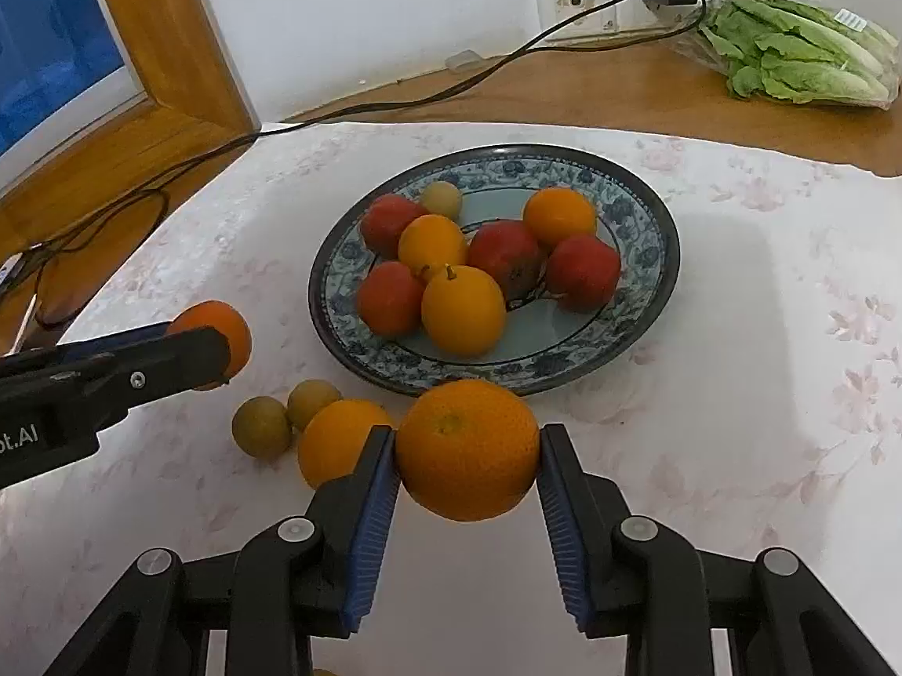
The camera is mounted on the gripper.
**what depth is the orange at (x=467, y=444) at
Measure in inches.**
4.0

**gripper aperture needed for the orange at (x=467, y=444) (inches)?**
1.3

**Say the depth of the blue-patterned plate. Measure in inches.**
7.6

